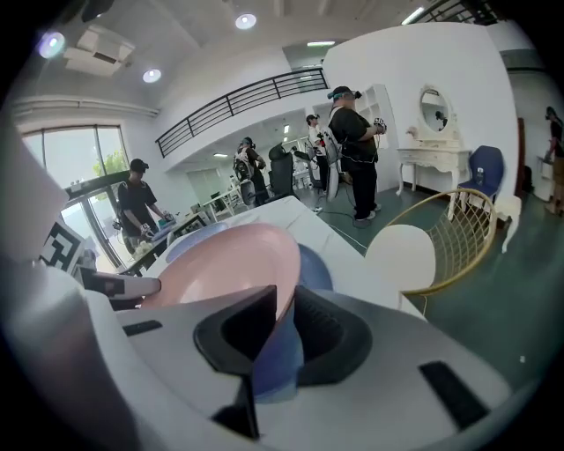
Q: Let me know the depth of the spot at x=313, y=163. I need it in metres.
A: around 3.19 m
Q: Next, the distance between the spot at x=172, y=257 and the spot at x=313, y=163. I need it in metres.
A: around 3.46 m
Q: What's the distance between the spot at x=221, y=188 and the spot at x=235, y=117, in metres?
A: around 4.27 m
